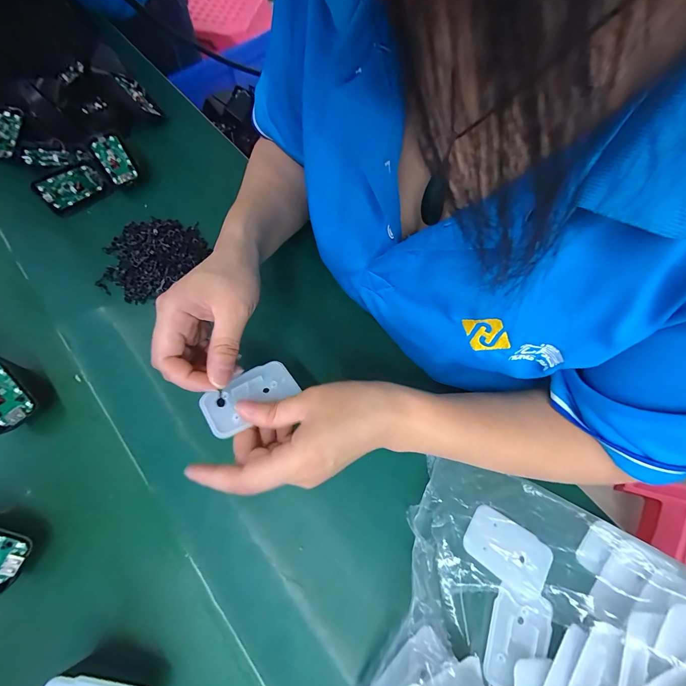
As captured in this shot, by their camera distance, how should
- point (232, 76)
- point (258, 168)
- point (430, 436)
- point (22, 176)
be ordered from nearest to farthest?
1. point (430, 436)
2. point (258, 168)
3. point (22, 176)
4. point (232, 76)

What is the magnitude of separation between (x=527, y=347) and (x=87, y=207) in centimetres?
50.1

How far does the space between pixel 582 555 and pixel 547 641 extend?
0.071 meters

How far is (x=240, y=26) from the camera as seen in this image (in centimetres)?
99.5

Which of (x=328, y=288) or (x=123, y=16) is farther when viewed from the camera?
(x=123, y=16)

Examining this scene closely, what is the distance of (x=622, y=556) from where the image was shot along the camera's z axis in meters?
0.230

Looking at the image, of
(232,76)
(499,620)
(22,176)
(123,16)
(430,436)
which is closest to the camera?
(430,436)

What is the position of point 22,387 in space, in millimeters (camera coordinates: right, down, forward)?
(-298, 41, 283)

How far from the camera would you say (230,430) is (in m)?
0.217

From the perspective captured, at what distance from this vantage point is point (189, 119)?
0.480 metres

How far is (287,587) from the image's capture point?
9.90 inches

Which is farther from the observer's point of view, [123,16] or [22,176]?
[123,16]

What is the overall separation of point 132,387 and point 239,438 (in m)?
0.171

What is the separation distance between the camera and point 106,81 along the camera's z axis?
41.7 centimetres

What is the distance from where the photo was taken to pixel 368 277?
236 mm

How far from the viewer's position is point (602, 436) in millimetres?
208

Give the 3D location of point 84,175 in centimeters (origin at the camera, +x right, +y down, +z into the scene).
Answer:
(-30.7, -19.9, 36.1)

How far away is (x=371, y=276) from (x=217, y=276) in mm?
112

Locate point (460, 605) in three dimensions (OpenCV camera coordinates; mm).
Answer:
(93, 208, 242)

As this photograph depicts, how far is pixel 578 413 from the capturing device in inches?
8.67

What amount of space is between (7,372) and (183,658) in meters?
0.292

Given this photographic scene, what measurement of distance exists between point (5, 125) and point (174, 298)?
0.422 meters

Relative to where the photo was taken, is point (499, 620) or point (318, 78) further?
point (499, 620)
